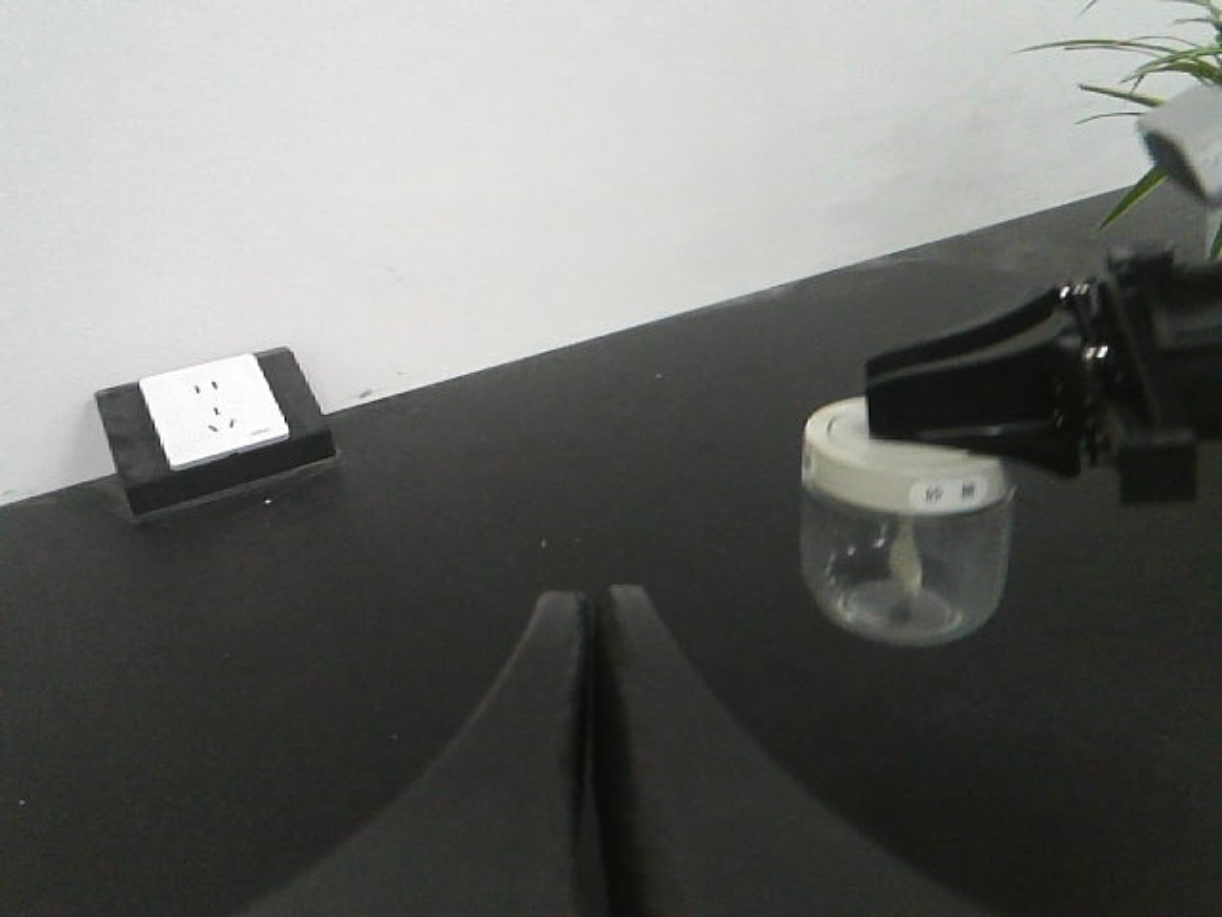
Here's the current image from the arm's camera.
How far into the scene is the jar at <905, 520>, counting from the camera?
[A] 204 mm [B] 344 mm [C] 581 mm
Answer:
B
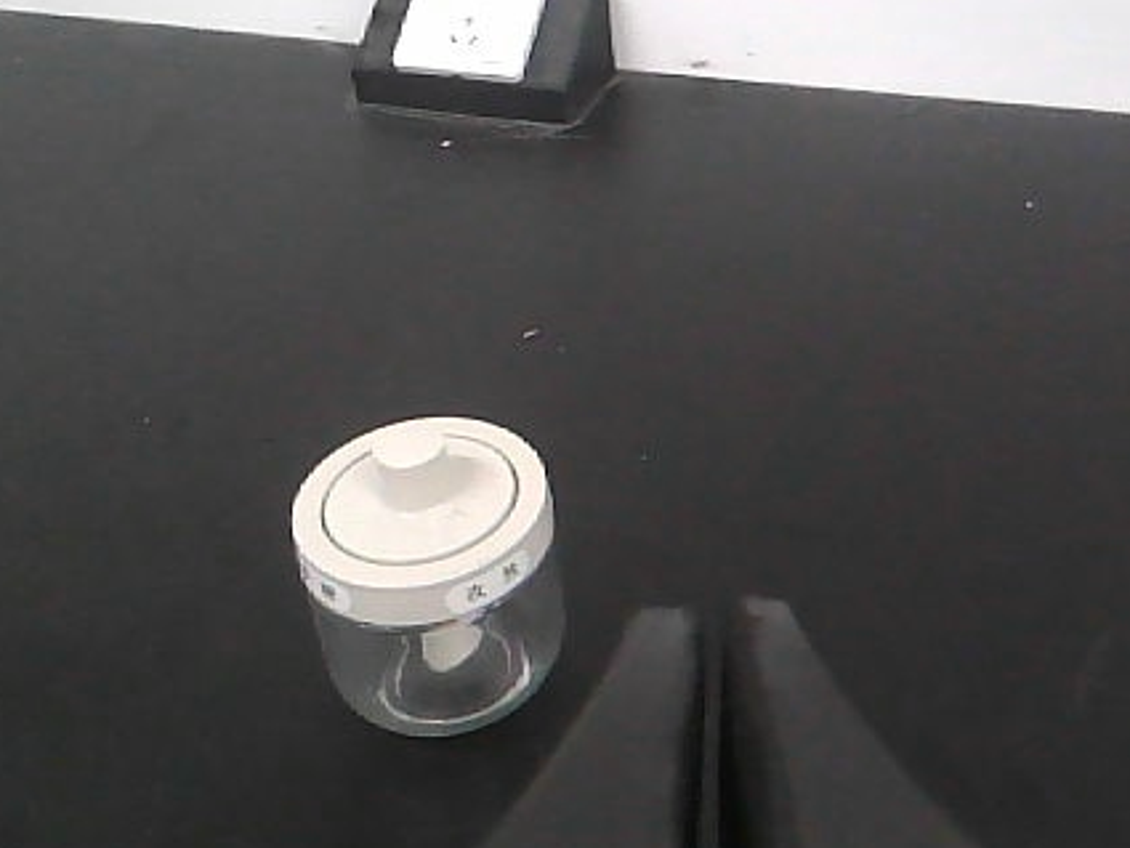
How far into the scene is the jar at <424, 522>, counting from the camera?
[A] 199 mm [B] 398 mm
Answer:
B
